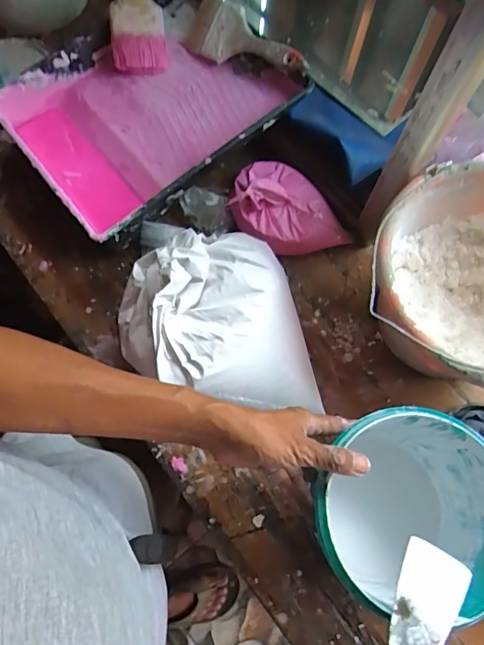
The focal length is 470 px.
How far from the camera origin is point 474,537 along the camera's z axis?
44.0 centimetres

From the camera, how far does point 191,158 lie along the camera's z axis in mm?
628

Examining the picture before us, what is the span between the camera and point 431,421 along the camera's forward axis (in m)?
0.424

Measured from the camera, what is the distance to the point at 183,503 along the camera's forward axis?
4.133 ft

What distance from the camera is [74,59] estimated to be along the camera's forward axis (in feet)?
2.191

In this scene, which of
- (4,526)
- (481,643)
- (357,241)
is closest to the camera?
(4,526)

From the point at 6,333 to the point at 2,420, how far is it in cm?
6.1

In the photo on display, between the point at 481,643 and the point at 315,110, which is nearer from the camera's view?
the point at 481,643

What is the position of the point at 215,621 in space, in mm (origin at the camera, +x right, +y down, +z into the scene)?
(-65, 727, 1149)

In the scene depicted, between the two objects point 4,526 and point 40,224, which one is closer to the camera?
point 4,526

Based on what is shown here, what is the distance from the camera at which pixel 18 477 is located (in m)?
0.302

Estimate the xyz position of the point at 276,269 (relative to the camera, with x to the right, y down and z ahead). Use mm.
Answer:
(42, -63, 560)

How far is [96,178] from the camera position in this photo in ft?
2.172

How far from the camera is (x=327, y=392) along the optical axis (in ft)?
1.951

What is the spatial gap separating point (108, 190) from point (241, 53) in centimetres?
27.0

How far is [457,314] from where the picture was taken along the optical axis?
1.926 feet

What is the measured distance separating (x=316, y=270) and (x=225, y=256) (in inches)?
6.05

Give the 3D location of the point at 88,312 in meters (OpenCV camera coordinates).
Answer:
(-0.203, -0.013, 0.613)

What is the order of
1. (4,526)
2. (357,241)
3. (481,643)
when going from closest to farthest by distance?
1. (4,526)
2. (481,643)
3. (357,241)

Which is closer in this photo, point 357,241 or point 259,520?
point 259,520

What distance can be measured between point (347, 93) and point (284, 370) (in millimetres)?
908

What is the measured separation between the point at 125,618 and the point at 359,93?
1.138 m

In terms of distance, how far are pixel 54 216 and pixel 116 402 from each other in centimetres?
41.3
